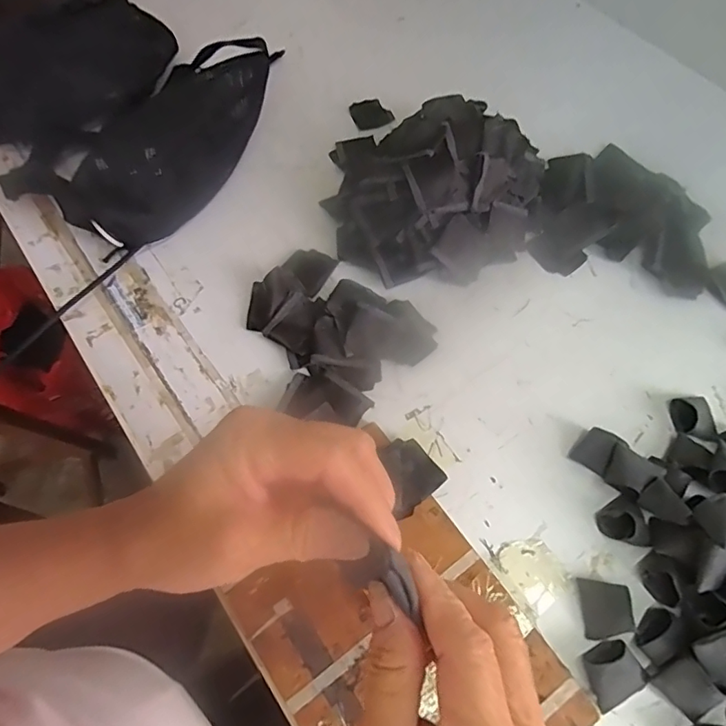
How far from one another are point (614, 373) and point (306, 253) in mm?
339

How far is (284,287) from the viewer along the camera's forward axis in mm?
504

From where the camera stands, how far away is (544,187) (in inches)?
23.01

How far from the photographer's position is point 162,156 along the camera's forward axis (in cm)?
51.5

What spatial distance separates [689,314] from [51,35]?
858 mm

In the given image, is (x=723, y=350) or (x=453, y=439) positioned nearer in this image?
(x=453, y=439)

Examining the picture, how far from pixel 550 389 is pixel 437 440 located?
124 mm

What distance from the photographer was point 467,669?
0.161 metres

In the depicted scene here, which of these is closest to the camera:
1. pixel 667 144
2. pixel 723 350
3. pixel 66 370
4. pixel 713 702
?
pixel 713 702

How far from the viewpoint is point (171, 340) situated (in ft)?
1.665

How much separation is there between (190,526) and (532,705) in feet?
0.430

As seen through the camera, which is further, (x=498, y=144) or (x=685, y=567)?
(x=498, y=144)

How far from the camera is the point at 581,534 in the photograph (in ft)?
1.415

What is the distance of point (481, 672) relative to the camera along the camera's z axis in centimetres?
16.0

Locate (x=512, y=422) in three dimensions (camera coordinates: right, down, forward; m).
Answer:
(0.139, 0.056, 0.475)

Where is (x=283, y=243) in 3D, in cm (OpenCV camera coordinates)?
(-8.9, -13.3, 56.7)

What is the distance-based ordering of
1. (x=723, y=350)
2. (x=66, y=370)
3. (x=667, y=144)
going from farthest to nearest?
(x=66, y=370), (x=667, y=144), (x=723, y=350)

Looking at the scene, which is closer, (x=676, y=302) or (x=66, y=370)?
(x=676, y=302)

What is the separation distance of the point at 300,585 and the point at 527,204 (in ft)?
1.520

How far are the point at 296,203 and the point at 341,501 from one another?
477 millimetres

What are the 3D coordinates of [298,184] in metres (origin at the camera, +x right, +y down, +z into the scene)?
(-0.077, -0.212, 0.606)

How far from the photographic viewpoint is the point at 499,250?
1.815ft

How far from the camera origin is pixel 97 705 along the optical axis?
33.0 centimetres
